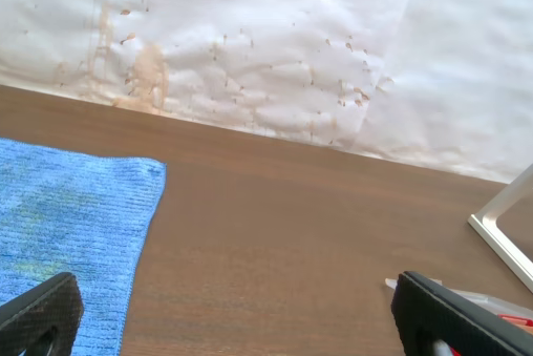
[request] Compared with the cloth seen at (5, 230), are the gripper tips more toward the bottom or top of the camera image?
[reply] The gripper tips are closer to the bottom edge than the cloth seen at (5, 230).
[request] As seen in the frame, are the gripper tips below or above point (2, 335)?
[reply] The gripper tips appear above point (2, 335) in the frame.
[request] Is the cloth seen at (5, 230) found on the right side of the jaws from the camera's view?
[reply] nope
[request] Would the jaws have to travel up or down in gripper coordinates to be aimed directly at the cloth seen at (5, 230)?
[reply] You'd move down.
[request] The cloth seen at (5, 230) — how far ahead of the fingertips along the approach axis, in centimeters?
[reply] It's 16.9 centimeters.
